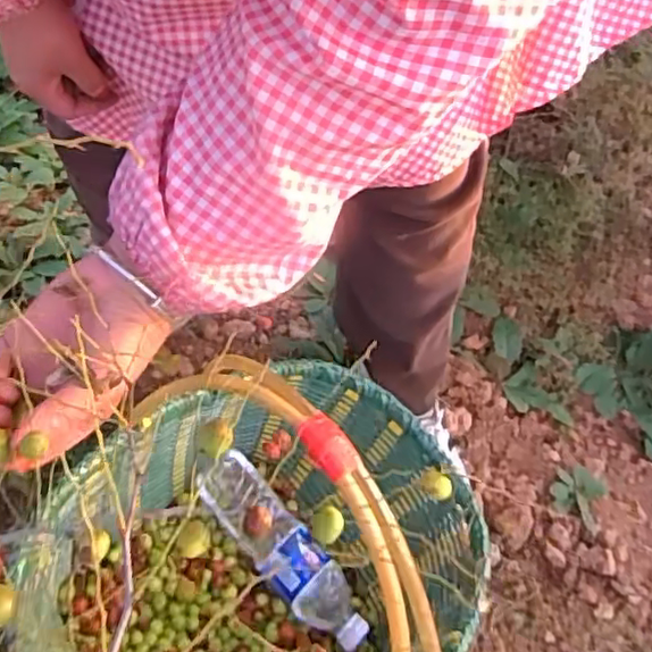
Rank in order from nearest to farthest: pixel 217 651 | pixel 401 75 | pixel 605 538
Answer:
pixel 401 75 < pixel 217 651 < pixel 605 538

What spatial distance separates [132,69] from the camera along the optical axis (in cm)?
48.8

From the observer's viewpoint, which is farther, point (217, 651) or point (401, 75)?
point (217, 651)

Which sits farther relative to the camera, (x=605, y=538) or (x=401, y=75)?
(x=605, y=538)

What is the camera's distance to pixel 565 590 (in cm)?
92.8

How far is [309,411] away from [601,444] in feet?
2.269

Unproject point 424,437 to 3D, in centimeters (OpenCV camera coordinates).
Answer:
(9.9, 10.8, 79.6)

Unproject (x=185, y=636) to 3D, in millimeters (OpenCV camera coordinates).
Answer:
(-146, 294, 748)

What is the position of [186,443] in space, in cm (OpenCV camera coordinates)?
(-15.9, 12.0, 79.0)

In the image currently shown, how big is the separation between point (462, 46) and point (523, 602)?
0.782 meters

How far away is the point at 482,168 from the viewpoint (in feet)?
2.073

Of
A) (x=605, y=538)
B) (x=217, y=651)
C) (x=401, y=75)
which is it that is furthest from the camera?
(x=605, y=538)

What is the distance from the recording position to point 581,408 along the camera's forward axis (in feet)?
3.620

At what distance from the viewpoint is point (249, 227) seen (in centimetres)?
34.3

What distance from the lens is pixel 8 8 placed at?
0.402m

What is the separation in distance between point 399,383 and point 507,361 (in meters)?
0.303

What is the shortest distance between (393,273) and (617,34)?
0.292 m

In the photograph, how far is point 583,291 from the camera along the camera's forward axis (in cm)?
115.6

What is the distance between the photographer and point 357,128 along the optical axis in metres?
0.309

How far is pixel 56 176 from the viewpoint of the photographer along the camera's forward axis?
1.097 metres

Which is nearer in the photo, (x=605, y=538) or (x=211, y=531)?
(x=211, y=531)

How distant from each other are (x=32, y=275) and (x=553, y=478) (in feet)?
2.470

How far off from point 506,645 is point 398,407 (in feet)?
1.000
